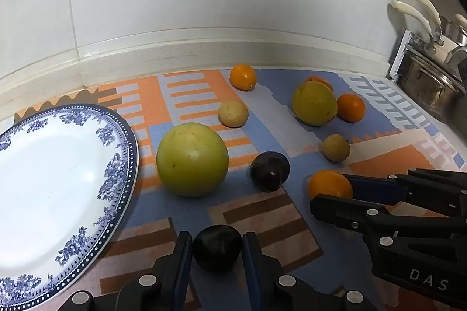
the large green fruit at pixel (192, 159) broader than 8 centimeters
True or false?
false
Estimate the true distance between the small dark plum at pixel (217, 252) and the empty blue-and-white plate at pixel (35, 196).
15.4 centimeters
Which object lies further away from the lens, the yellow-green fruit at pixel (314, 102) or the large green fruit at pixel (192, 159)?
the yellow-green fruit
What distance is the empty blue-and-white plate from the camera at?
14.3 centimeters
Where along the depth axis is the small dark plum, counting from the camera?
11.5 centimeters
